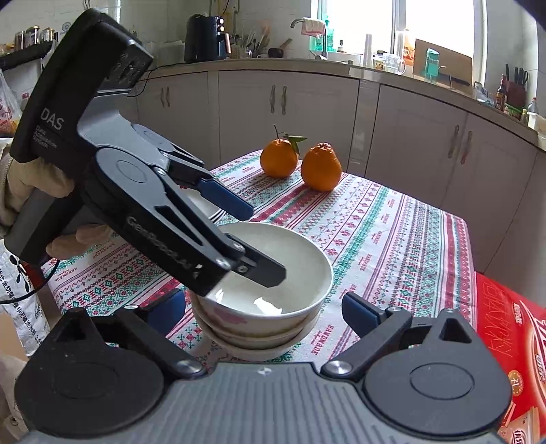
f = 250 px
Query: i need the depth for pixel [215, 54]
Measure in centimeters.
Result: It's 116.7 centimeters away.
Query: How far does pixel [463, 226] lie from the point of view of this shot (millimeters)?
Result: 420 millimeters.
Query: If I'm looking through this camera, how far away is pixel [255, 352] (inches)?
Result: Roughly 6.1 inches.
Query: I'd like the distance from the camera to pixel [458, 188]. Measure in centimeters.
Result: I'd estimate 83.1 centimeters.
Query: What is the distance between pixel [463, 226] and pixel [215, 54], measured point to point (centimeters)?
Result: roughly 143.8 centimeters
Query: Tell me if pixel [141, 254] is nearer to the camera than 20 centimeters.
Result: No.
